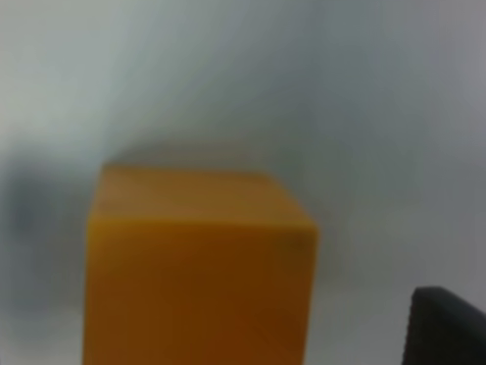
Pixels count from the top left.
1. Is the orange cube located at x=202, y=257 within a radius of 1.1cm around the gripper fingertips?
Nope
